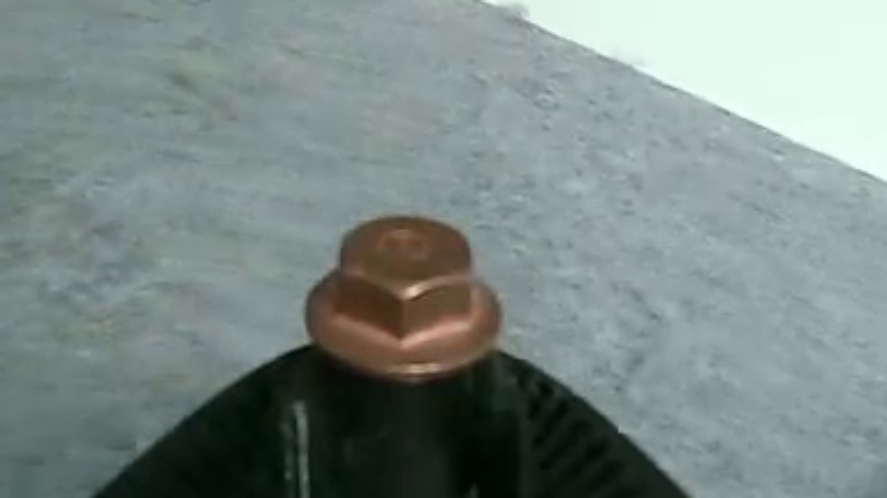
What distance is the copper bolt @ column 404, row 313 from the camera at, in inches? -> about 4.4 inches
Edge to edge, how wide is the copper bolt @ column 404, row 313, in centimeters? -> about 1.9 centimeters
